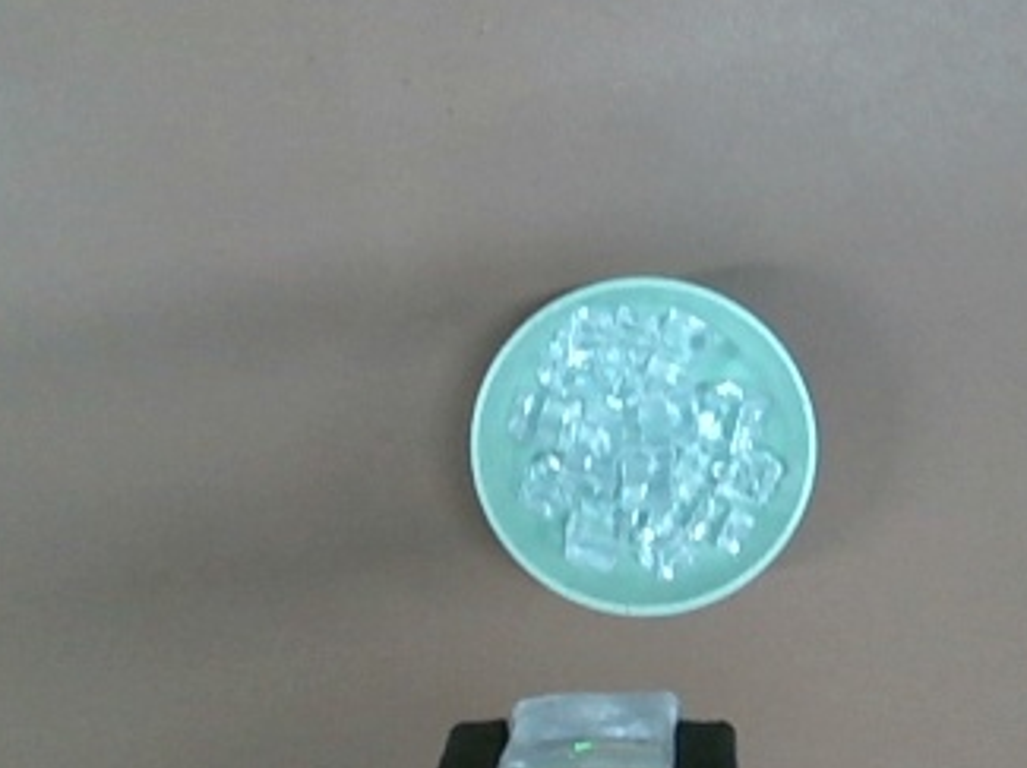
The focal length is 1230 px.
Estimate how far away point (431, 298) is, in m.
0.516
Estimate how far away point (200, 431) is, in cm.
52.6
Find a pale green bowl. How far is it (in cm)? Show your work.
Position in the image: (759, 361)
Opposite edges: (472, 447), (816, 447)
Size in pixels = 816 - 472 = 344 px
Real size ≈ 13.6 cm
Depth = focal length · real size / size in pixels = 1230 · 13.6 / 344 = 48.6 cm
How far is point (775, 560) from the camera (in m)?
0.536
